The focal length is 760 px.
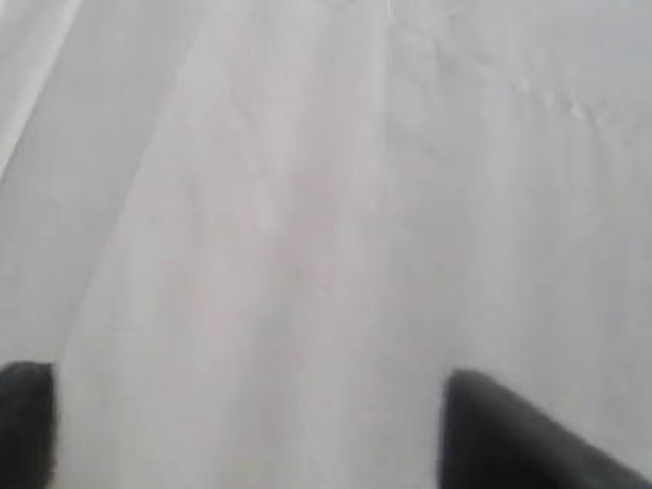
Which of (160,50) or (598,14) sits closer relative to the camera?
(160,50)

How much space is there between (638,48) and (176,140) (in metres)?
0.523

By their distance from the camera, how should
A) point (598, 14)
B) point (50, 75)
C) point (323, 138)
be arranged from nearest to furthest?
point (50, 75) < point (323, 138) < point (598, 14)

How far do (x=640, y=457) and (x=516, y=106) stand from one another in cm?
36.6

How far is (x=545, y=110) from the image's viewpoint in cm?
83.2

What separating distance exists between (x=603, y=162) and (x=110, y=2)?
523mm

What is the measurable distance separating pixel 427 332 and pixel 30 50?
0.444 metres

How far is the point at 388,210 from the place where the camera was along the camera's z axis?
2.499 feet

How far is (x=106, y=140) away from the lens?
0.675m

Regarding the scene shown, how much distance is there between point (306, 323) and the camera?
707mm

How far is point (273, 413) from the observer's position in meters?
0.678

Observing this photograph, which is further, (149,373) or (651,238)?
(651,238)

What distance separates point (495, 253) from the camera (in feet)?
2.538

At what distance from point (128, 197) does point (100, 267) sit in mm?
69

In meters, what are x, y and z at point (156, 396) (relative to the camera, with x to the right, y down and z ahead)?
(-0.148, 0.133, 0.656)

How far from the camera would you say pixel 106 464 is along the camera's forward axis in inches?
25.21

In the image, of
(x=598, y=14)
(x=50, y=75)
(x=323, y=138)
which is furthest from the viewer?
(x=598, y=14)

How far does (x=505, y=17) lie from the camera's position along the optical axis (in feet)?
2.792

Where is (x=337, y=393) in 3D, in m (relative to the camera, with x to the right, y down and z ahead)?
(0.010, 0.136, 0.698)

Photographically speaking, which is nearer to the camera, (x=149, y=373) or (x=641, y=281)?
(x=149, y=373)

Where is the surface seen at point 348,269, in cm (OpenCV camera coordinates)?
(2.1, 2.4, 73.2)

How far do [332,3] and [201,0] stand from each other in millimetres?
137

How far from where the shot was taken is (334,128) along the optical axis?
762mm
